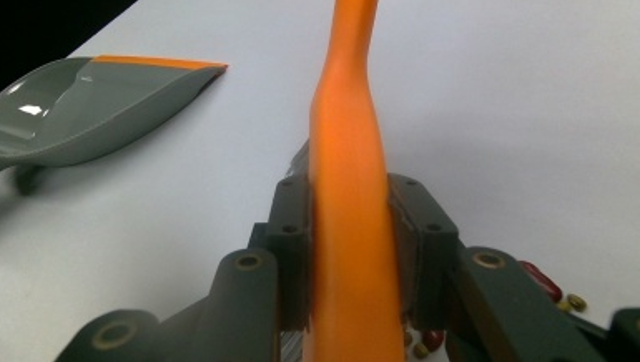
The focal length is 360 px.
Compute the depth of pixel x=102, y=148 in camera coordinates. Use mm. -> approximately 246 millimeters
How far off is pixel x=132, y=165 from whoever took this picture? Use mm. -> approximately 241 millimeters
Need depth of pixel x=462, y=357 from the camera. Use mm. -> approximately 65 millimeters
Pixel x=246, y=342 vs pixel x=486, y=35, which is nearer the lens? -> pixel x=246, y=342
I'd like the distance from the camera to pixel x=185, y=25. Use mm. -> approximately 365 millimeters
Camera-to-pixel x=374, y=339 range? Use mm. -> approximately 74 millimeters
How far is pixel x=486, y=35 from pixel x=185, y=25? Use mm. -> approximately 287 millimeters
